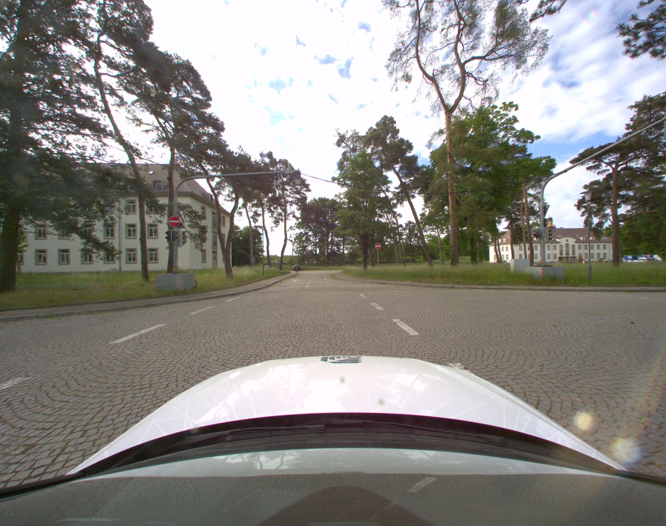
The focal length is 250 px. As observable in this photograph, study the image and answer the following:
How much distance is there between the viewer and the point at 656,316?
21.4ft

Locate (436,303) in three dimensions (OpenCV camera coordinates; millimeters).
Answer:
(3628, 1519, 9166)

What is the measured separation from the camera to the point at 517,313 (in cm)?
715

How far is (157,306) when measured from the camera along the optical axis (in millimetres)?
10581

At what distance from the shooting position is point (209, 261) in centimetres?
4247

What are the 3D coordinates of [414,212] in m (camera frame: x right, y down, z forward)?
(8.52, -5.37, 27.64)

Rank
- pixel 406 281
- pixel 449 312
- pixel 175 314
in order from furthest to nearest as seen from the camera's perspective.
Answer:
pixel 406 281 > pixel 175 314 > pixel 449 312

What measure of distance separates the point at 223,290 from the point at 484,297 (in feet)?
46.3

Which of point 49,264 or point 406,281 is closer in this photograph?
point 406,281

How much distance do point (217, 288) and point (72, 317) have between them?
750 centimetres

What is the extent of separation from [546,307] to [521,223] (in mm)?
58264

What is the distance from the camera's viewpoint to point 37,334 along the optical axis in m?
5.97

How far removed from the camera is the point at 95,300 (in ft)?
35.1

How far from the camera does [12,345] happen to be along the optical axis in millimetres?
5112

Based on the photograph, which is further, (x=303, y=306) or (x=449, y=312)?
(x=303, y=306)

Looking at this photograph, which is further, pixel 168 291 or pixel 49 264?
pixel 49 264

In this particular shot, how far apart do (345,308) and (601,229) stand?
82.8m

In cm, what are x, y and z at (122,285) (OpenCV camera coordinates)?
(-1627, 176, 1881)

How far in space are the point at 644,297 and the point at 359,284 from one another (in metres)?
13.7

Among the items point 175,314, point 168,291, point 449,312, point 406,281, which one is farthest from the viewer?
point 406,281

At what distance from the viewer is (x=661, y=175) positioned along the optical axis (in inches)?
855

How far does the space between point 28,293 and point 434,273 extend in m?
22.6

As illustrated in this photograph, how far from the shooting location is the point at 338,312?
7.67m
